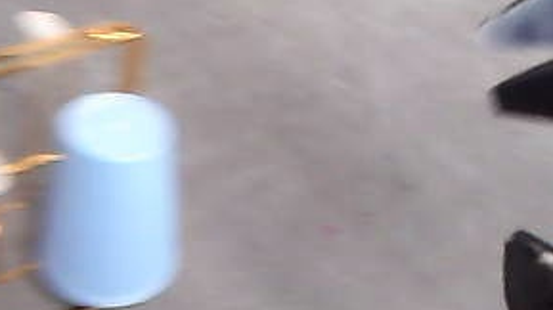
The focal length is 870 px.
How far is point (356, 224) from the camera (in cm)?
66.9
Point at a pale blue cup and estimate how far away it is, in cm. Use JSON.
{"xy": [110, 240], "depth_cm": 49.6}
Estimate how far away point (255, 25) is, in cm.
83.4
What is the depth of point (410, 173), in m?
0.728
